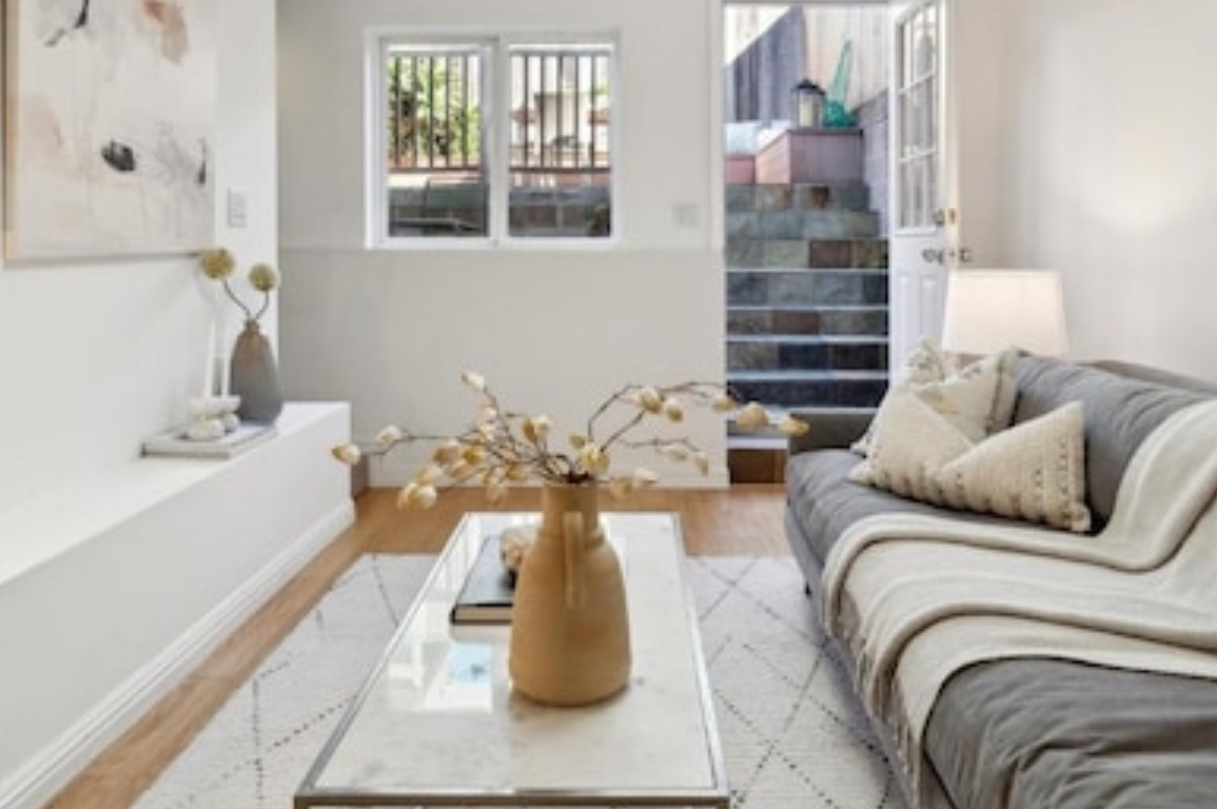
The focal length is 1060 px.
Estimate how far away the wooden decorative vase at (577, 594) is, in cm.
158.4
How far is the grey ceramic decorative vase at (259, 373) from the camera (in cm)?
361.1
